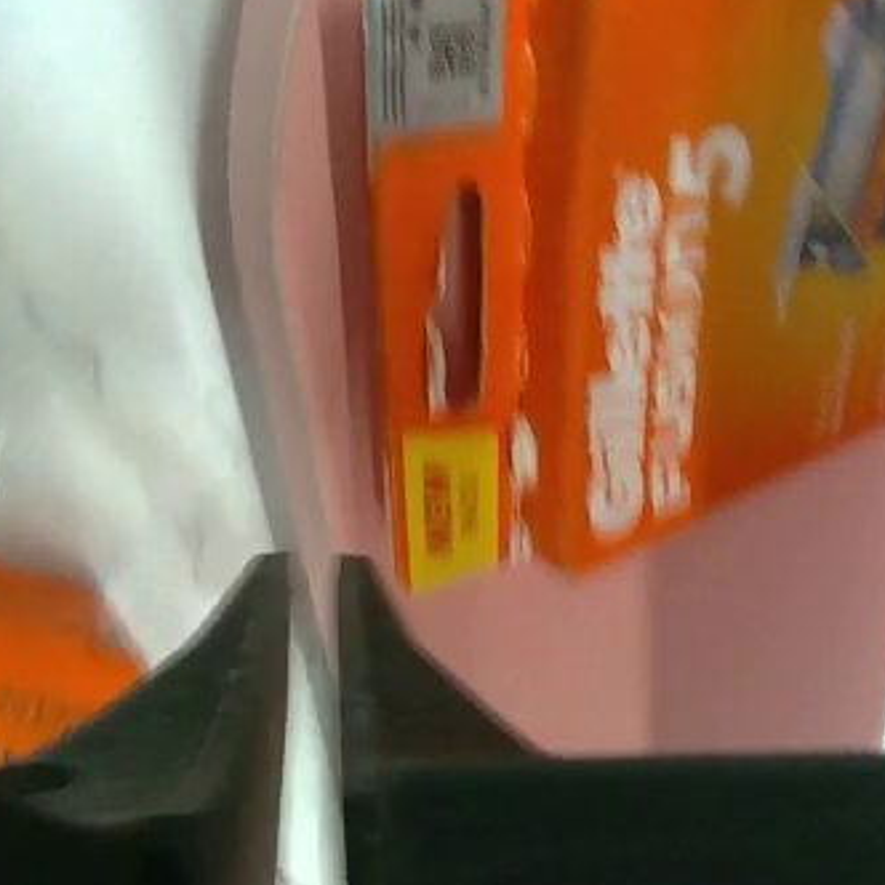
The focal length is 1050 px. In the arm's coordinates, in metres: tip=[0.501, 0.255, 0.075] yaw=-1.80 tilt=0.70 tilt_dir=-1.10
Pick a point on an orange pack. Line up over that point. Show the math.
Orange pack: pixel (731, 182)
Going straight down, the gripper lands at: (166, 446)
Gap right in the image ~ 0.072 m
Gap up in the image ~ 0.048 m
Image right, in the arm's axes = (cos(yaw), sin(yaw)) = (cos(-1.80), sin(-1.80)) = (-0.227, -0.974)
Image up, in the arm's axes = (-sin(yaw), cos(yaw)) = (0.974, -0.227)
Move = gap right * image right + gap up * image up = 0.072 * (-0.227, -0.974) + 0.048 * (0.974, -0.227) = (0.030, -0.081) m
New position = tip + move = (0.501, 0.255) + (0.030, -0.081) = (0.531, 0.174) m
Length of the move = sqrt(0.030**2 + (-0.081)**2) = 0.086 m
Lined up to begin with (within 0.02 m)? 0.086 >= 0.02, so no
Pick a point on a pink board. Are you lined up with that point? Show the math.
Pink board: pixel (750, 635)
Going straight down, the gripper lands at: (166, 446)
Gap right in the image ~ 0.142 m
Gap up in the image ~ -0.082 m
Image right, in the arm's axes = (cos(yaw), sin(yaw)) = (cos(-1.80), sin(-1.80)) = (-0.227, -0.974)
Image up, in the arm's axes = (-sin(yaw), cos(yaw)) = (0.974, -0.227)
Move = gap right * image right + gap up * image up = 0.142 * (-0.227, -0.974) + (-0.082) * (0.974, -0.227) = (-0.112, -0.120) m
New position = tip + move = (0.501, 0.255) + (-0.112, -0.120) = (0.389, 0.135) m
Length of the move = sqrt((-0.112)**2 + (-0.120)**2) = 0.164 m
Lined up (within 0.02 m)? 0.164 >= 0.02, so no
